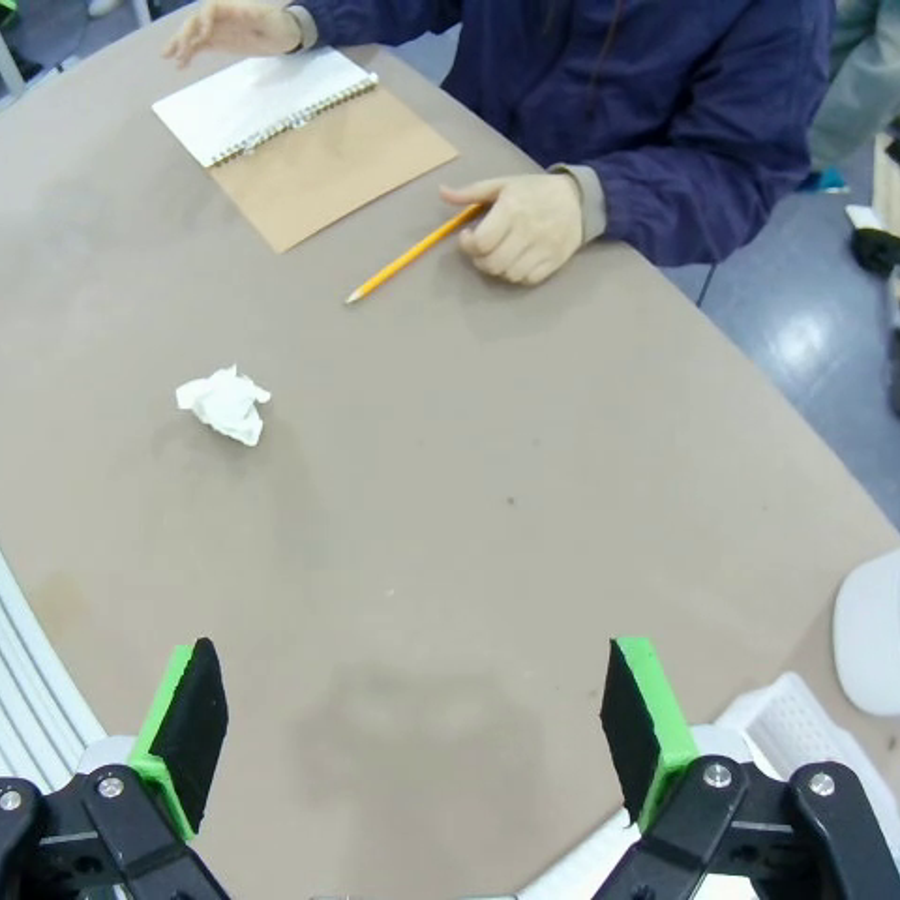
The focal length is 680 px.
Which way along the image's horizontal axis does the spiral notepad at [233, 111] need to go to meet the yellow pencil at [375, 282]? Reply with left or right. Right.
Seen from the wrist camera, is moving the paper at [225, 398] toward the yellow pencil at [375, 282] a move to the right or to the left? Right.
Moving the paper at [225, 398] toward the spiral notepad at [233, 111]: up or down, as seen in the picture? Up.
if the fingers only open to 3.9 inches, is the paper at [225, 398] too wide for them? No.
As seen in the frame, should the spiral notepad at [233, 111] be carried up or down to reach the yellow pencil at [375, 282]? Down.
